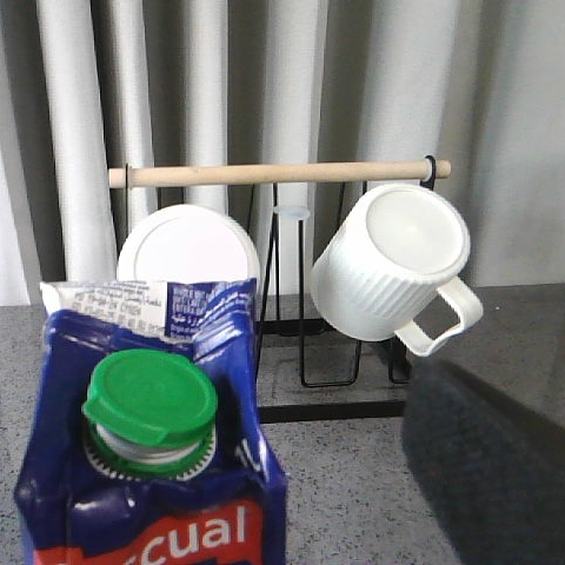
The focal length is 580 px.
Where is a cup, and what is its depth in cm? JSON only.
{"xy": [398, 252], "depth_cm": 35.4}
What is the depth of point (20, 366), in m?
0.483
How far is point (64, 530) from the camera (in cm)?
12.0
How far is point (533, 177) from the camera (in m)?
0.588
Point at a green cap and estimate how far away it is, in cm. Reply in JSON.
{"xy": [150, 394], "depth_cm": 13.2}
